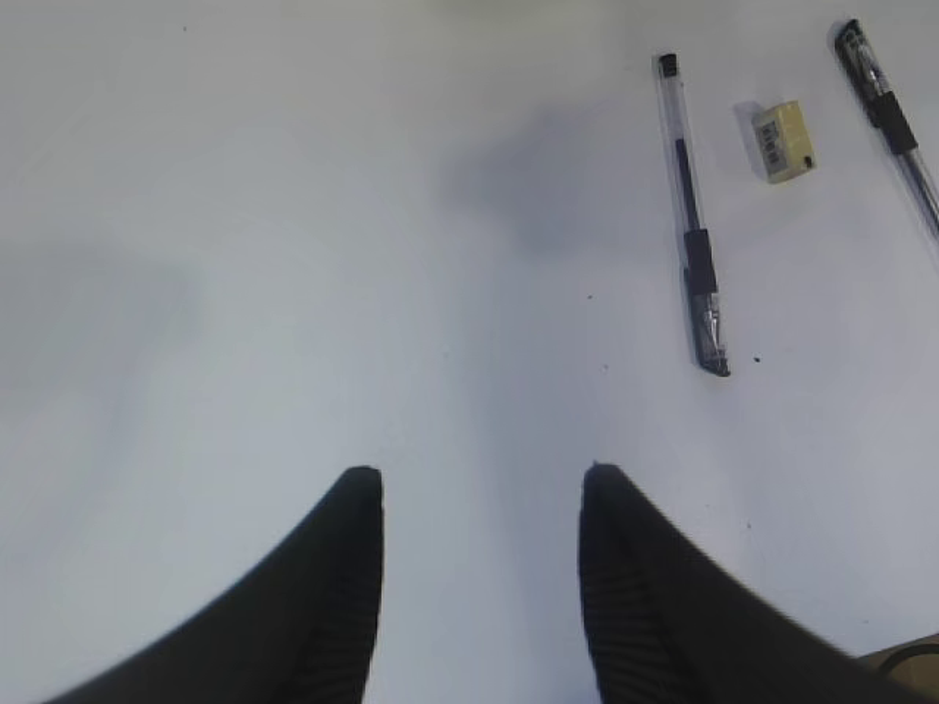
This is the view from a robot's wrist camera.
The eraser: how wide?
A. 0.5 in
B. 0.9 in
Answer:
B.
